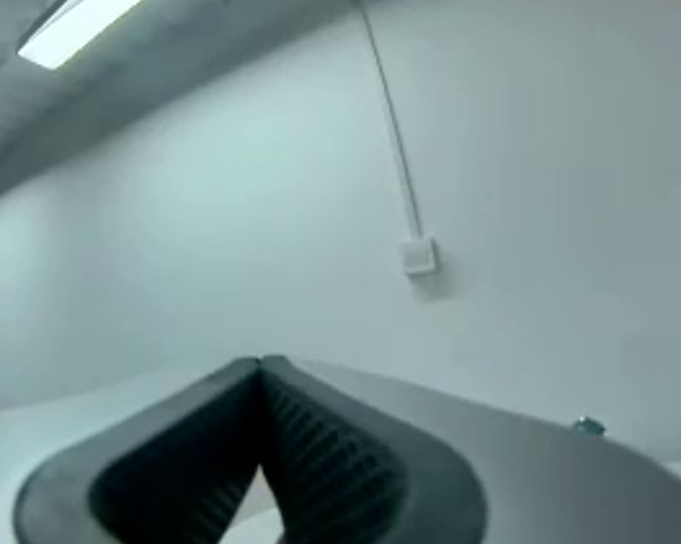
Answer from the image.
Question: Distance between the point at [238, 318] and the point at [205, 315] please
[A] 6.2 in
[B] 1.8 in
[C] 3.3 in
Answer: A

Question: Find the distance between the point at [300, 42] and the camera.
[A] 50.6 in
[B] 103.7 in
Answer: A

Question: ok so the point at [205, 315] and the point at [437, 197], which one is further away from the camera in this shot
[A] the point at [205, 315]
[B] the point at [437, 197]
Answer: A

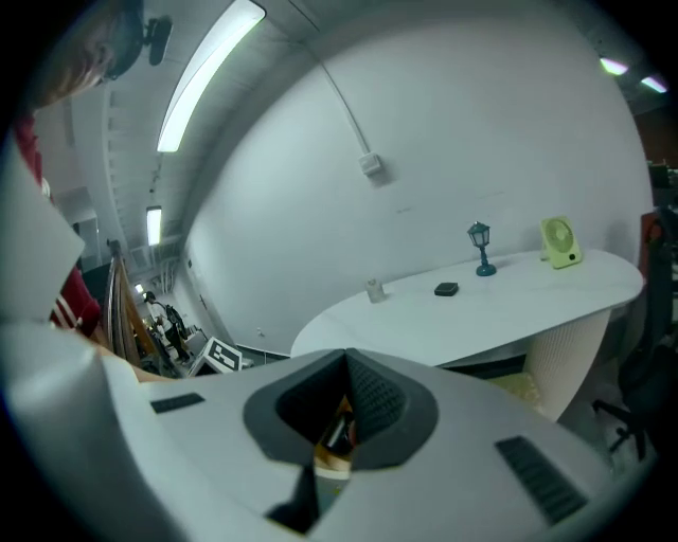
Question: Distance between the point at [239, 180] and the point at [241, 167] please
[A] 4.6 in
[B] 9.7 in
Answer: A

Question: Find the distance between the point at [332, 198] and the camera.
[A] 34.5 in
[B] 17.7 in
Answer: A

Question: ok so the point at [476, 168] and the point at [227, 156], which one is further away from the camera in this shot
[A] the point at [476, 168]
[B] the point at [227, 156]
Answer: B

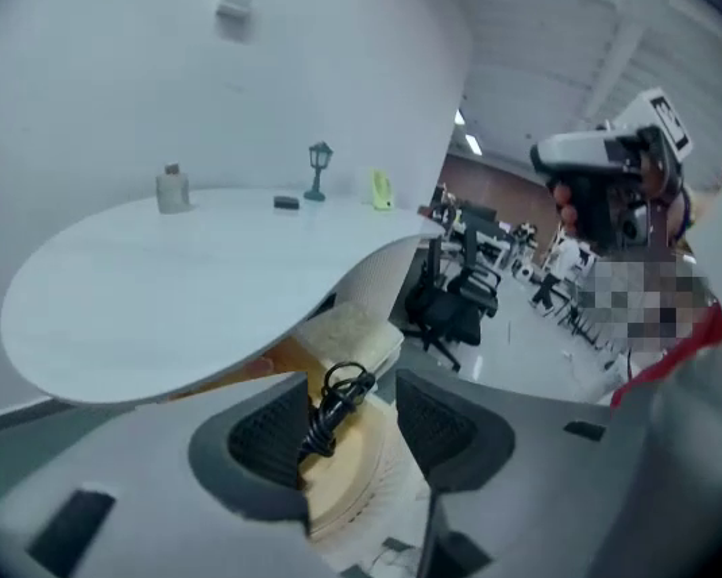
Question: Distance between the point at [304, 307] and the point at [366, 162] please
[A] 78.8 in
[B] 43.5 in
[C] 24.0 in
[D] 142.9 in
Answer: B

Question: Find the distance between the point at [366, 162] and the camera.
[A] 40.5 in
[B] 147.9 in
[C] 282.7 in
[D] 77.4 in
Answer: A

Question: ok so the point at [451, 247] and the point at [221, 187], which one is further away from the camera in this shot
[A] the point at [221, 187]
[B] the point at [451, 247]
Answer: B

